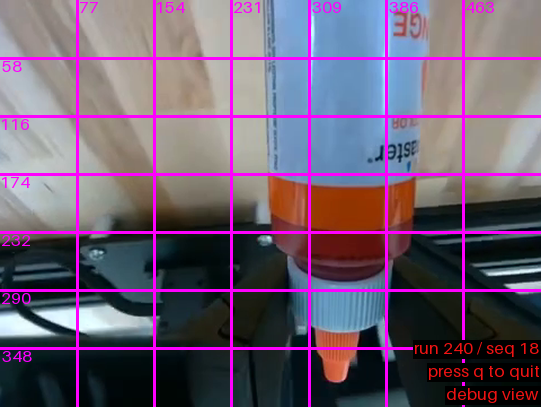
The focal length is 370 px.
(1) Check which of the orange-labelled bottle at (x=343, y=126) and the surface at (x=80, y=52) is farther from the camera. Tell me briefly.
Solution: The more distant is the surface at (x=80, y=52).
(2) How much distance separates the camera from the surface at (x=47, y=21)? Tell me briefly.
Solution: Estimated at 14.9 centimeters.
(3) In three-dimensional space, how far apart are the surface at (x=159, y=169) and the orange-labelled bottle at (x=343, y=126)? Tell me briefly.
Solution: They're about 16.7 centimeters apart.
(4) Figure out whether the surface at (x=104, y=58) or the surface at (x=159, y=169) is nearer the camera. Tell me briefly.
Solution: The surface at (x=104, y=58).
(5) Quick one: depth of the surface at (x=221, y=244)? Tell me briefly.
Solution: 23.8 centimeters or so.
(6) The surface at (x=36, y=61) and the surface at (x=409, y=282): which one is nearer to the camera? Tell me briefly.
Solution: Closer: the surface at (x=409, y=282)
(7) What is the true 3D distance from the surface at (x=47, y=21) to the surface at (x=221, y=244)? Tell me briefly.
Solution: That's roughly 14.2 centimeters.
